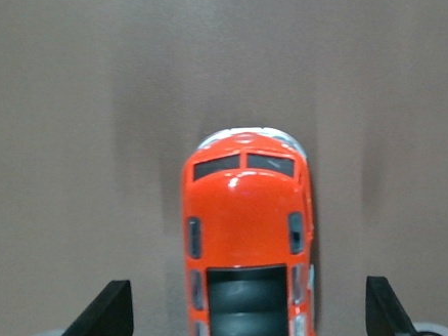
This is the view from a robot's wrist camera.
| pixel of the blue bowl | Not in frame. |
| pixel of the bus | (245, 235) |
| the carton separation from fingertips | Not in this picture. |
